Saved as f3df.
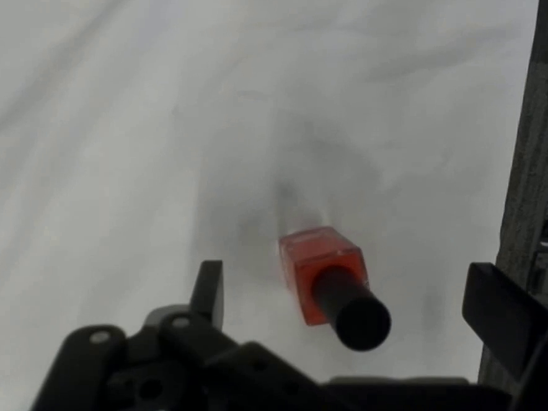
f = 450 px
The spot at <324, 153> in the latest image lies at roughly 20.6 centimeters from the camera.
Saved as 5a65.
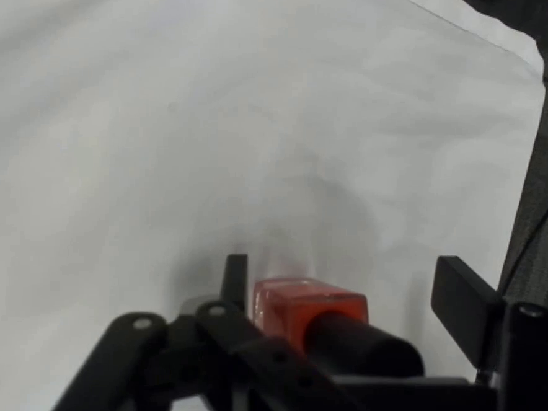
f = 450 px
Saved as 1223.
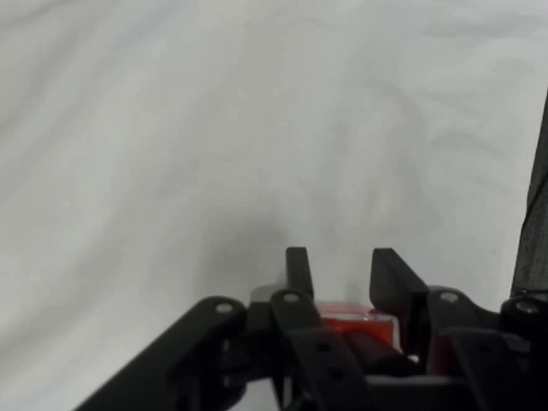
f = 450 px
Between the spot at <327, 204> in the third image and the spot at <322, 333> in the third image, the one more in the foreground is the spot at <322, 333> in the third image.
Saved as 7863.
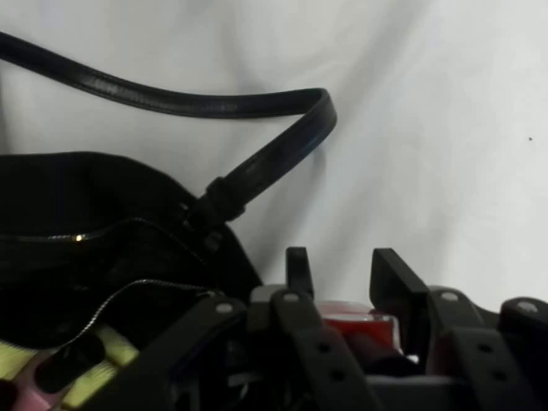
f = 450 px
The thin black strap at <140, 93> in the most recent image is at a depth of 28.9 centimeters.
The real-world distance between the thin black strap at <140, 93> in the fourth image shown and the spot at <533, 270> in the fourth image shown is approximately 30.8 centimeters.
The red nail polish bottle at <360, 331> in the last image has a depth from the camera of 13.3 centimeters.
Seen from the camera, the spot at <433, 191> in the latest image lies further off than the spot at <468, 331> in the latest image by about 22.3 centimeters.
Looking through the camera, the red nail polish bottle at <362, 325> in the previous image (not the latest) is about 13.7 centimeters away.
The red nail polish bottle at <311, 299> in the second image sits 14.3 centimeters from the camera.
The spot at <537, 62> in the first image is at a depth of 116.4 centimeters.
